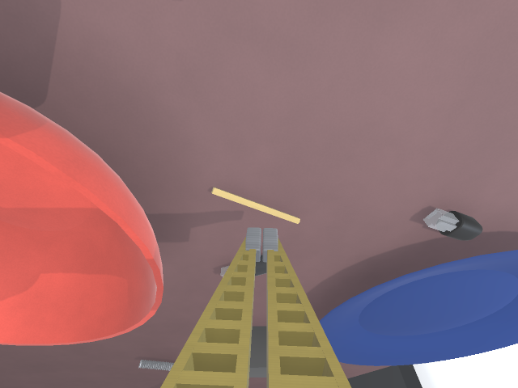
Relative to the jaws, the side-to-side position of the plug located at column 453, row 224 is five inches right.
Relative to the jaws, the side-to-side position of the bolt located at column 155, row 364 is six inches left.
Relative to the jaws, the side-to-side position of the plate located at column 430, row 314 is seven inches right.
Relative to the jaws, the side-to-side position of pixel column 488, row 159 is five inches right.
Relative to the jaws, the side-to-side position of pixel column 294, row 230 is one inch right.
In the tool frame, the up-or-down offset from the tool line to the plate located at column 430, row 314 is six inches down.
